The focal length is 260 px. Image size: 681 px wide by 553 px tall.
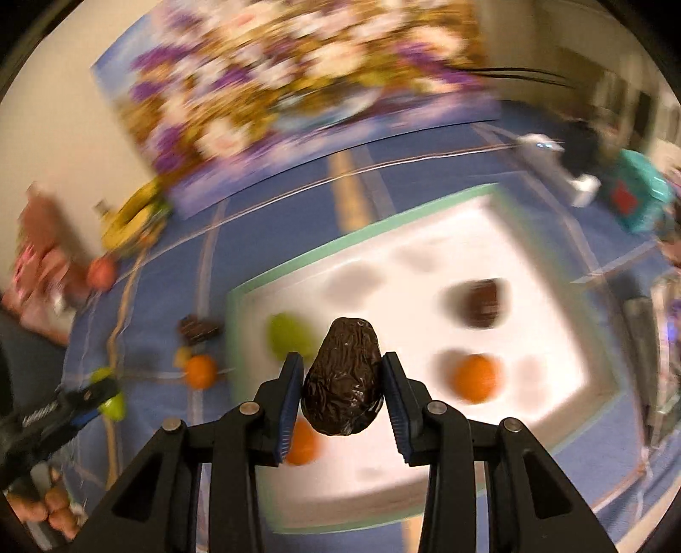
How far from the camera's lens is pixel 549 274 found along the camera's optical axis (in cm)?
17.1

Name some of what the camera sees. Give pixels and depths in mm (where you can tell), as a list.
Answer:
- green fruit [287,334]: 195 mm
- dark wrinkled avocado [343,379]: 99 mm
- teal box [634,198]
- dark fruit [483,302]: 166 mm
- white tray [426,238]: 236 mm

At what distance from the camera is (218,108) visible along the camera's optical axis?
27.6 cm

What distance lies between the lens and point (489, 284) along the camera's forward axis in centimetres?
17.4

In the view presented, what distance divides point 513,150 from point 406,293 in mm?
271

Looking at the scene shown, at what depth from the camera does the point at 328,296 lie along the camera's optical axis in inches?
9.39

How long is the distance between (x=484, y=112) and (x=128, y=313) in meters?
0.672

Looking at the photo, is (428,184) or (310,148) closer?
(428,184)

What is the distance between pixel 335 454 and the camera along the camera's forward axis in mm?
173

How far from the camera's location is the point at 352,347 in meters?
0.110

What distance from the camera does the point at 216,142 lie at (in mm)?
316

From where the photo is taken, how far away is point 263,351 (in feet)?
0.766

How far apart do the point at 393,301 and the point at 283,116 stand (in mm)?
296

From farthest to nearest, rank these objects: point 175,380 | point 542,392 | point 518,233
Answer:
1. point 175,380
2. point 518,233
3. point 542,392

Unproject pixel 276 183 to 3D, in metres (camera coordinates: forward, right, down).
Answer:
(0.356, -0.093, -0.160)

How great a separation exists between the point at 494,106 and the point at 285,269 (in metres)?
0.405

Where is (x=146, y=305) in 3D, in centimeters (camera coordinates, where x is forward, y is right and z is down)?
(32.9, -30.3, 2.2)

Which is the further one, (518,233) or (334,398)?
(518,233)
